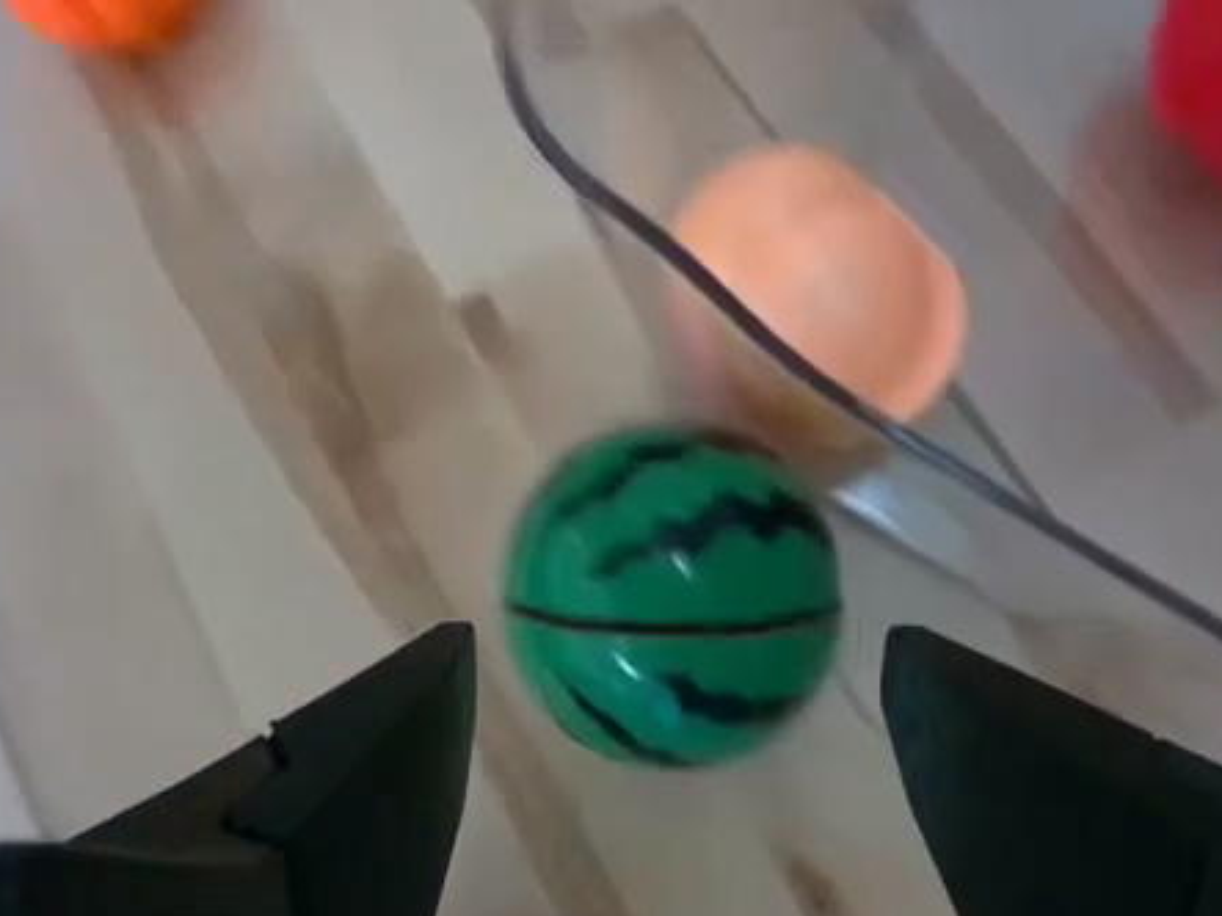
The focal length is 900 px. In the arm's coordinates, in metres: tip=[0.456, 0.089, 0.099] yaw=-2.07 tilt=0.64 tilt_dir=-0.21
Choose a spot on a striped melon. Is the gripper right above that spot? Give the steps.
Striped melon: pixel (674, 591)
Spot straight below the gripper: (707, 677)
Offset right in the picture ≈ -0.004 m
Offset up in the picture ≈ 0.013 m
Picture right, in the arm's axes = (cos(yaw), sin(yaw)) = (cos(-2.07), sin(-2.07)) = (-0.479, -0.878)
Picture up, in the arm's axes = (-sin(yaw), cos(yaw)) = (0.878, -0.479)
Move = offset right × picture right + offset up × picture up = -0.004 × (-0.479, -0.878) + 0.013 × (0.878, -0.479) = (0.013, -0.003) m
New position = tip + move = (0.456, 0.089) + (0.013, -0.003) = (0.469, 0.086) m
Length of the move = √(0.013² + (-0.003)²) = 0.013 m
Lined up (within 0.02 m)? 0.013 < 0.02, so yes
